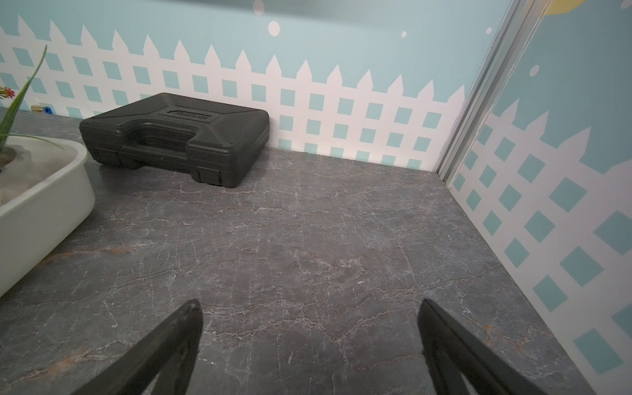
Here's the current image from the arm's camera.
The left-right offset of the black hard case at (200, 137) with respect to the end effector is 163 mm left.
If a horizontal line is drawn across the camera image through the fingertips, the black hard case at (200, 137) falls above it.
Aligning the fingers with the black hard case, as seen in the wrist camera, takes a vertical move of 11 mm up.
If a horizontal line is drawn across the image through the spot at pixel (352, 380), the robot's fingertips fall above it.
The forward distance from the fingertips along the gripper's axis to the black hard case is 257 mm.
